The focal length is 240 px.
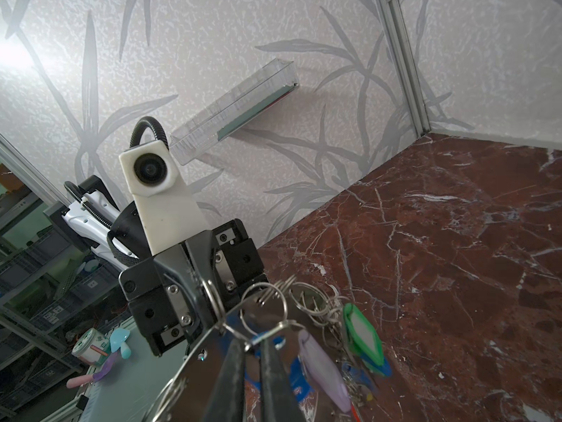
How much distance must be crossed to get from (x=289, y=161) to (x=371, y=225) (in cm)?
31.1

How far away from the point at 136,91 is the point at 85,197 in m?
0.384

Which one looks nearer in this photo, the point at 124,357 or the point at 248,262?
the point at 248,262

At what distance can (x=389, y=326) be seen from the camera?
0.406 metres

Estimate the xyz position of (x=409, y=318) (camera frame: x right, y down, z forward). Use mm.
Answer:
(196, 158, 404)

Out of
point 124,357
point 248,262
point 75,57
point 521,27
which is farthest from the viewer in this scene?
point 124,357

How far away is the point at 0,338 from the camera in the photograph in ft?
6.484

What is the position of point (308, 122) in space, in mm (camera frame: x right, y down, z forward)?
(78, -249, 743)

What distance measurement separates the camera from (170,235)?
18.5cm

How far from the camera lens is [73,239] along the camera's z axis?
0.327 metres

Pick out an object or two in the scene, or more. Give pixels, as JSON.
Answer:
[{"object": "green oblong plastic key tag", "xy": [360, 338]}]

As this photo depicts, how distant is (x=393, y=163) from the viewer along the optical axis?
74.1 centimetres

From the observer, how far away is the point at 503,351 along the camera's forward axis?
32.9cm

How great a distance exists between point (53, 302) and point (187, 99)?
2.462m

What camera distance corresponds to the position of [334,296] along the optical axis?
19.13 inches

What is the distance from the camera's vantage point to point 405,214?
573 millimetres

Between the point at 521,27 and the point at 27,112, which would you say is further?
the point at 27,112

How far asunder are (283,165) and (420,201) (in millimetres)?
375
